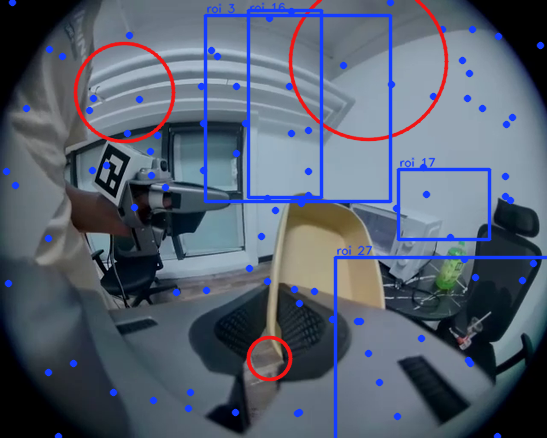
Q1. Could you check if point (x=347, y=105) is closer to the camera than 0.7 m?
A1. No.

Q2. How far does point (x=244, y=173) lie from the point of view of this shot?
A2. 1.39 m.

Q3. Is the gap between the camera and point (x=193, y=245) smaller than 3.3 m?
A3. Yes.

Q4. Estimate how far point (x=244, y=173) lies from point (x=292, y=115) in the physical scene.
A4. 0.91 m.

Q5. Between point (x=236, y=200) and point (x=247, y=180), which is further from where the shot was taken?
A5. Point (x=236, y=200).

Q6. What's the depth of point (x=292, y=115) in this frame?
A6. 1.30 m.

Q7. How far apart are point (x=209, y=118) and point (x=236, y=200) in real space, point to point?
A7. 1.04 m.

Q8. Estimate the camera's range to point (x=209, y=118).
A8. 1.14 m.

